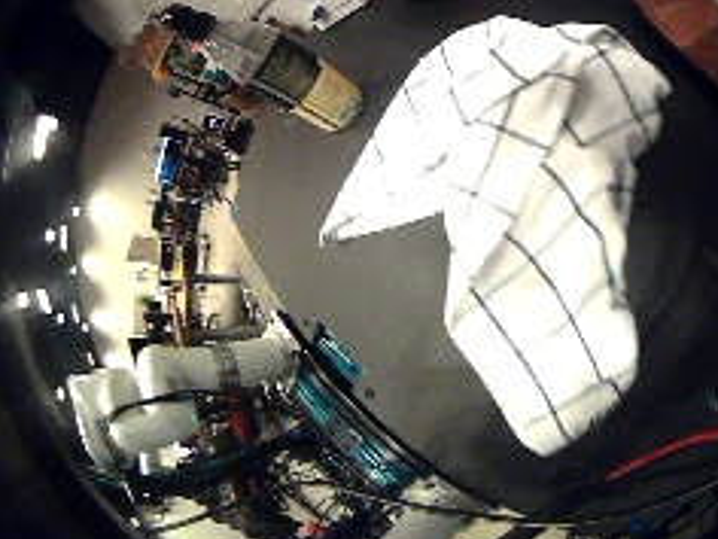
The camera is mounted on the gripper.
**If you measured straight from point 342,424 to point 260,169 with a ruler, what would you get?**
22.8 inches.

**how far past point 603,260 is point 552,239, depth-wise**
1.3 inches.

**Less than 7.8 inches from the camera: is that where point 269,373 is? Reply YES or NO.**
NO.

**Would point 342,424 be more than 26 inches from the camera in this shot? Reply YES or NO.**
NO.

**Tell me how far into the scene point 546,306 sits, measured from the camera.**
4.9 inches.

